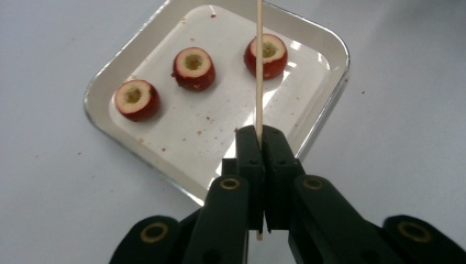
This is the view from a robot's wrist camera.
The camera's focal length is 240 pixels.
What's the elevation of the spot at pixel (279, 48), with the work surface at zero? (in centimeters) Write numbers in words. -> Two centimetres
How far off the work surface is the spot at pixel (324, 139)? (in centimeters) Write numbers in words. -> Zero centimetres
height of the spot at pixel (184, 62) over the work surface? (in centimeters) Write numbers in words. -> Two centimetres
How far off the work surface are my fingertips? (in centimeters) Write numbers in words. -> Five centimetres
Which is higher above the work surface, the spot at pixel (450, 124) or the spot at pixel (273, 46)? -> The spot at pixel (273, 46)
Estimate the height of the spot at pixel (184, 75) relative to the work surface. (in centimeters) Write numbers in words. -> Two centimetres
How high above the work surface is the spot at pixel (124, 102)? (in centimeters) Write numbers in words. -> Two centimetres
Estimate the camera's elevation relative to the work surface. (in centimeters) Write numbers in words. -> Sixteen centimetres
